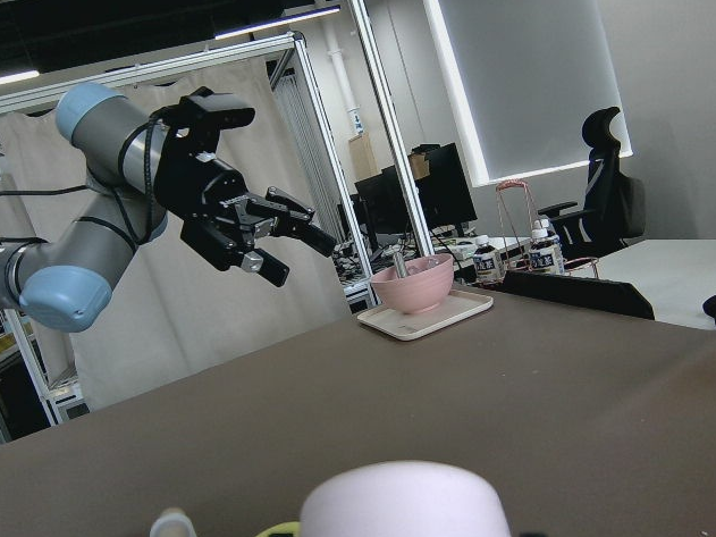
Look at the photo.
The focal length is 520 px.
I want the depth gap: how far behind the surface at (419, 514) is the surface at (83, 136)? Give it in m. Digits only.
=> 0.411
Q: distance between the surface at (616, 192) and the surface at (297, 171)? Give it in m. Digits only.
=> 1.761
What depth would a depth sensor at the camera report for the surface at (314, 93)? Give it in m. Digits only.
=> 1.957
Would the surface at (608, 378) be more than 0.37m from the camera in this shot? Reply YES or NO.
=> YES.
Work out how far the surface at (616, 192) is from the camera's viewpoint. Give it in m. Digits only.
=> 2.720
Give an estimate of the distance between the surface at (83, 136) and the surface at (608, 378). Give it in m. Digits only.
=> 0.645
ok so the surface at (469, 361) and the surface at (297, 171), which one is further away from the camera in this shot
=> surface at (297, 171)
